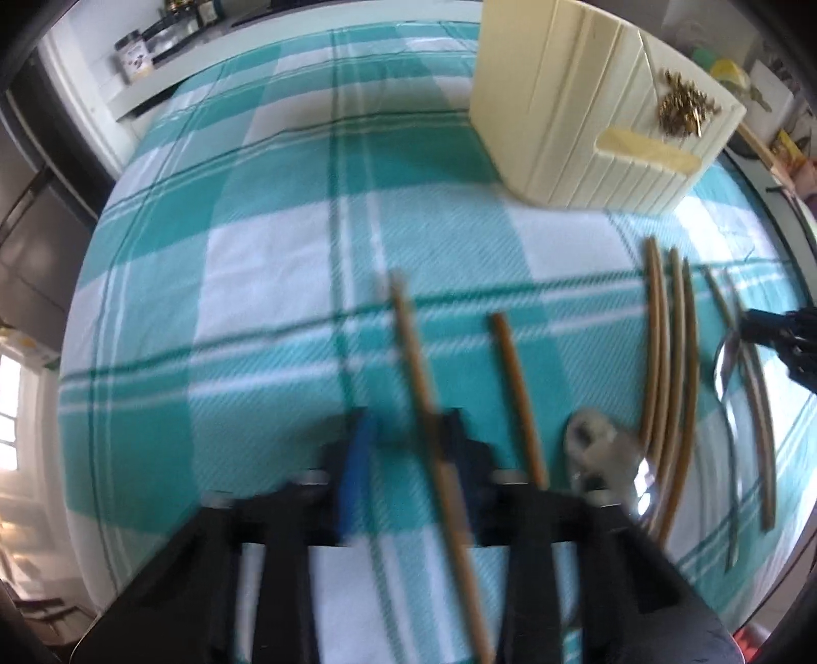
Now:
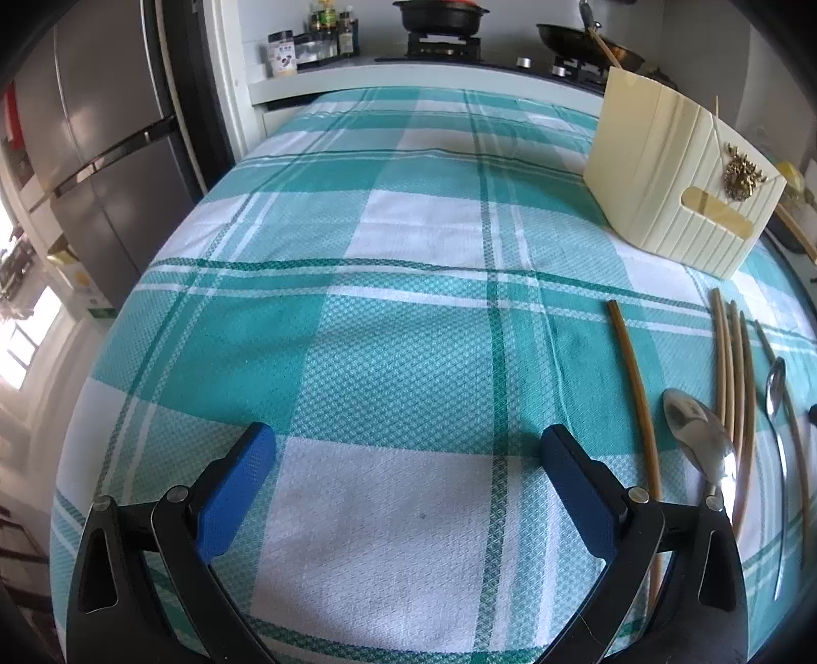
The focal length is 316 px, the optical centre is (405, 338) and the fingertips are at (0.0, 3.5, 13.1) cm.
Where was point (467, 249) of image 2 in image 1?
[313, 285]
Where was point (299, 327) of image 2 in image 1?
[179, 437]
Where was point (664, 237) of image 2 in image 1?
[576, 190]
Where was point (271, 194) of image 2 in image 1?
[125, 265]
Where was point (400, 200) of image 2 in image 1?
[239, 234]
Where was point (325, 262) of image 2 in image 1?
[180, 352]
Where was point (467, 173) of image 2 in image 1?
[315, 160]
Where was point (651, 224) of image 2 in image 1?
[557, 178]
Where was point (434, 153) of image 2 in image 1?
[280, 140]
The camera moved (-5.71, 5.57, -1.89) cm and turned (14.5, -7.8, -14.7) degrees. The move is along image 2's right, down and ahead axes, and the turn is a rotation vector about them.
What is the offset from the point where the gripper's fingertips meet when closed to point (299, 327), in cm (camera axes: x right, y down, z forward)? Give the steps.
Same point in image 1: (179, 437)
Lens distortion: noticeable, but triangulation still works here
Without the rotation = (179, 437) rotated by (-14.5, 7.8, 14.7) degrees = (195, 461)
Disparity in y = 461 − 327 = 134 px
Pixels from centre = 461 − 338 = 123 px
Depth = (focal length × move down − pixels from centre × move ahead) ÷ disparity = (316 × 5.57 − 123 × (-1.89)) ÷ 134 = (1760.12 − (-232.47)) ÷ 134 = 1992.59 ÷ 134 = 14.9 cm
Right of the camera ≈ -5.2 cm
Down from the camera ≈ -0.5 cm
From the fingertips = (right, down, depth) − fingertips = (-5.2, -0.5, 14.9) − (0.0, 3.5, 13.1) = (-5.2, -4.0, 1.8) cm
If I closed now, would that point be between the fingertips? no
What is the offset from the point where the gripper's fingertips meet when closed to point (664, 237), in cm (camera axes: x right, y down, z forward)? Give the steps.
Same point in image 1: (576, 190)
Lens distortion: too large to triangulate
Depth by eye ≈ 16.4 cm
Right of the camera ≈ 18.9 cm
Down from the camera ≈ -7.3 cm
From the fingertips = (right, down, depth) − fingertips = (18.9, -7.3, 16.4) − (0.0, 3.5, 13.1) = (18.9, -10.8, 3.3) cm
If I closed now, would that point be between the fingertips? no
